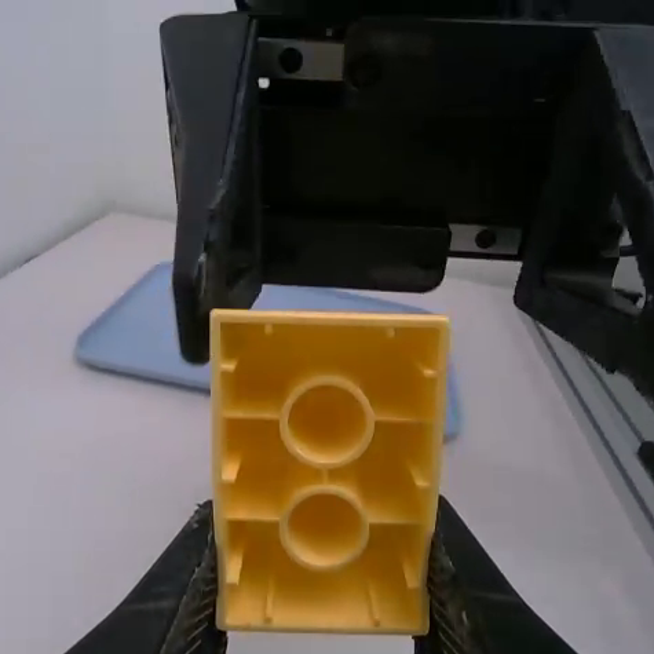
I'd like to know the width of the yellow block. Give it in m. No need to be exact. Leave out the unit. Answer: 0.03
Depth of the yellow block from the viewer, in m? No need to be exact. Leave out the unit. Answer: 0.08
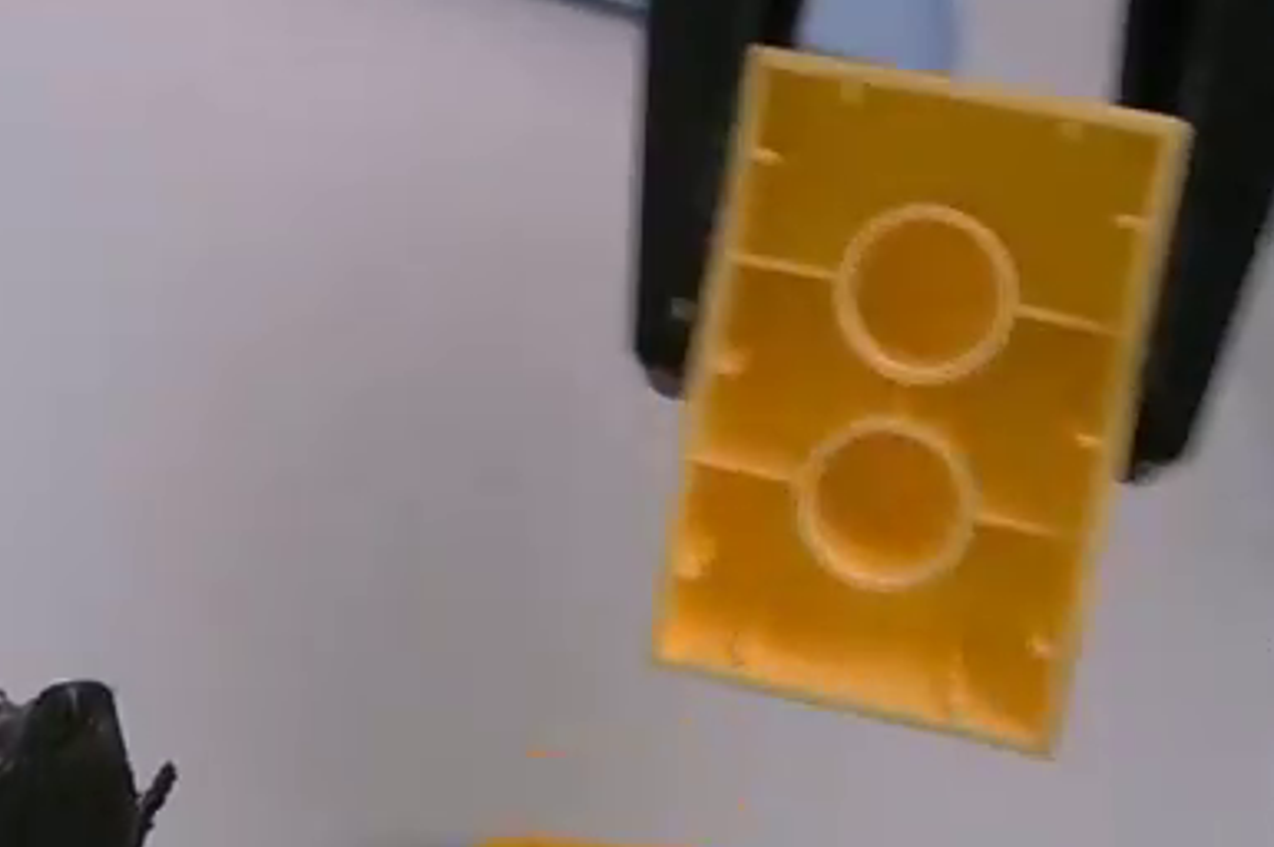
I'd like to know the width of the yellow brick. Give it in m. No need to be exact. Leave out the unit. Answer: 0.03
Depth of the yellow brick from the viewer, in m? No need to be exact. Leave out the unit. Answer: 0.10
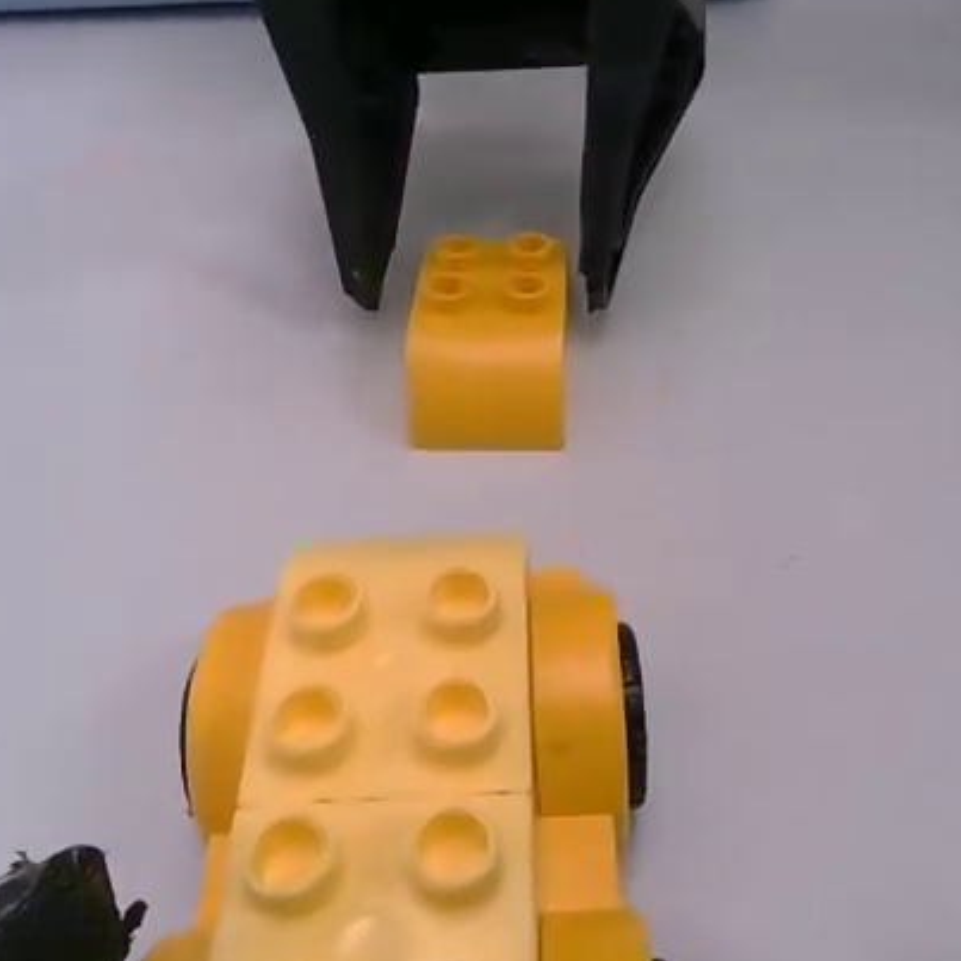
I'd like to know the width of the small block. Give it in m. No need to be exact. Leave out the unit. Answer: 0.03
Depth of the small block from the viewer, in m? No need to be exact. Leave out the unit. Answer: 0.18
